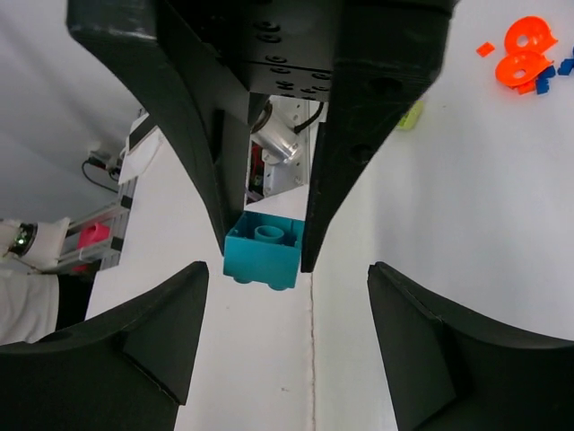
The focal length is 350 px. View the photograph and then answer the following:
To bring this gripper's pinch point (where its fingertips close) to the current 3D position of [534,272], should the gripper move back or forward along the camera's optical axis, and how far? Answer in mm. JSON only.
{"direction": "forward", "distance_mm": 188}

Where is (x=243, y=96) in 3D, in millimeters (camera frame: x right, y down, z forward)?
(-22, -53, 152)

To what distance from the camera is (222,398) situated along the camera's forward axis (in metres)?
0.492

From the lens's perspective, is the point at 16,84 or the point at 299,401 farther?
the point at 16,84

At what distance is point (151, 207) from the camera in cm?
79.0

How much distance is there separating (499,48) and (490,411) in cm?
50.8

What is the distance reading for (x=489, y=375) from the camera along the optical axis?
0.200ft

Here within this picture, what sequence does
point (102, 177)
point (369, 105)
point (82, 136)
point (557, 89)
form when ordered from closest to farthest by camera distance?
point (369, 105) → point (557, 89) → point (82, 136) → point (102, 177)

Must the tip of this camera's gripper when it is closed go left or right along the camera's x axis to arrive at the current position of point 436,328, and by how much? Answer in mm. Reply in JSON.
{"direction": "right", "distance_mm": 36}

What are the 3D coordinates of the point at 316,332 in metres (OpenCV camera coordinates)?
(0.029, 0.144, 0.450)

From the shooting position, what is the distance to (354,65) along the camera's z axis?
0.074 metres

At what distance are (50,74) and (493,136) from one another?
1.070 m

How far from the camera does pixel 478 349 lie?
6.4cm

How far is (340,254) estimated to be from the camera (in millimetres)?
470

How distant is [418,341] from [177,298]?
0.072 m

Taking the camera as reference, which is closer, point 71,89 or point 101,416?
point 101,416

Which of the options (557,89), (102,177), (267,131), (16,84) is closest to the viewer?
(557,89)

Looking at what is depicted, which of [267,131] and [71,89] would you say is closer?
[267,131]

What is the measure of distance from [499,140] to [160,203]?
64.7 centimetres

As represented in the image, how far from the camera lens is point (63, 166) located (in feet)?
4.293

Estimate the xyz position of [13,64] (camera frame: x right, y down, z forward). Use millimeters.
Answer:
(-724, -403, 905)

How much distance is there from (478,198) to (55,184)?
5.082 ft

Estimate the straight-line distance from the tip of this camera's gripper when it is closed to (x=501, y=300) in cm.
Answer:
29.2

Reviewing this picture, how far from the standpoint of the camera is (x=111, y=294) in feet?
2.484

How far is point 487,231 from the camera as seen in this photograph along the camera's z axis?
14.75 inches

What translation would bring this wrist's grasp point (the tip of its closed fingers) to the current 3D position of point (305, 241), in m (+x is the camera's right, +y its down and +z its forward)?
(0.008, -0.012, 0.001)

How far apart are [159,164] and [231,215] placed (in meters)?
0.761
